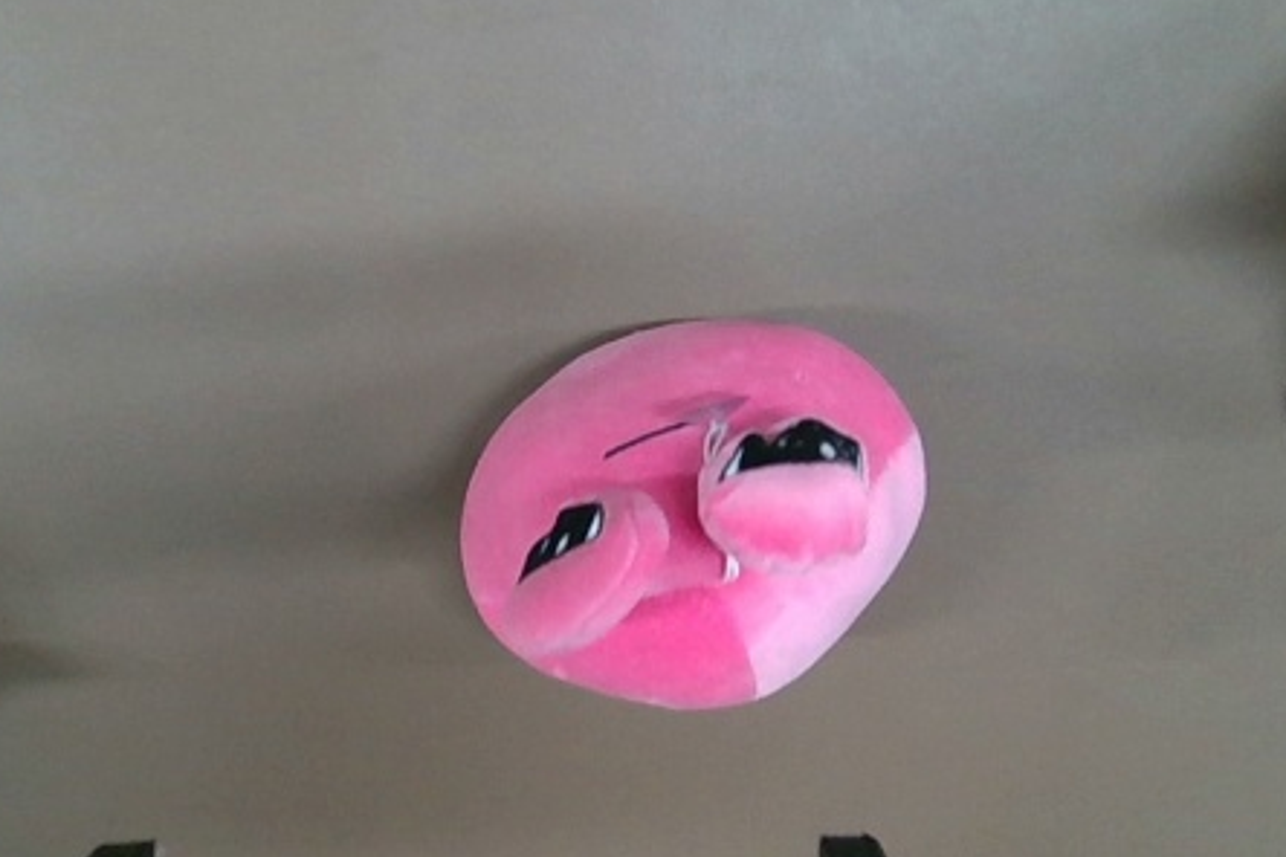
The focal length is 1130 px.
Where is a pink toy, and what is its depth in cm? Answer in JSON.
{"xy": [690, 511], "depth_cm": 37.1}
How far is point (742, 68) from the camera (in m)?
0.47
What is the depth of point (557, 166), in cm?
48.7
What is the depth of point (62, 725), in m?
0.59
